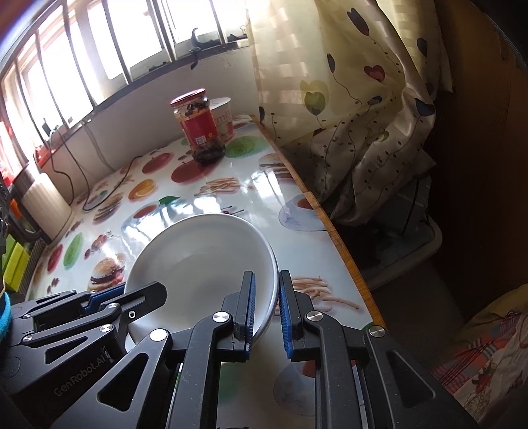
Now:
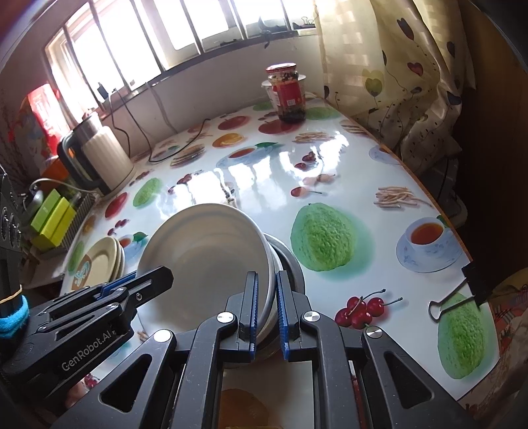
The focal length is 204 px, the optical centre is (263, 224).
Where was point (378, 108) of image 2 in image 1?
[324, 128]
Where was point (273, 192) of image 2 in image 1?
hidden
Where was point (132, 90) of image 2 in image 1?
[70, 127]
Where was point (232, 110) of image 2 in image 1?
[163, 143]
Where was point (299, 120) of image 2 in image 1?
[215, 159]
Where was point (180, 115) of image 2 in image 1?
[114, 152]
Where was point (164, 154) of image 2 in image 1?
[95, 201]
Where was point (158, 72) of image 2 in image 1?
[91, 107]
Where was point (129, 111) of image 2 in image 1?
[69, 150]
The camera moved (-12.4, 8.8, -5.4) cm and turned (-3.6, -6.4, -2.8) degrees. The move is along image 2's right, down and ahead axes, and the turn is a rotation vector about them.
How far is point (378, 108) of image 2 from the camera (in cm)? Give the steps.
In image 1: (324, 128)
Lens distortion: too large to triangulate
Depth ~ 40.9 cm
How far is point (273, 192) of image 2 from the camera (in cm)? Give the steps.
In image 1: hidden, so can't triangulate
Depth ~ 28.4 cm
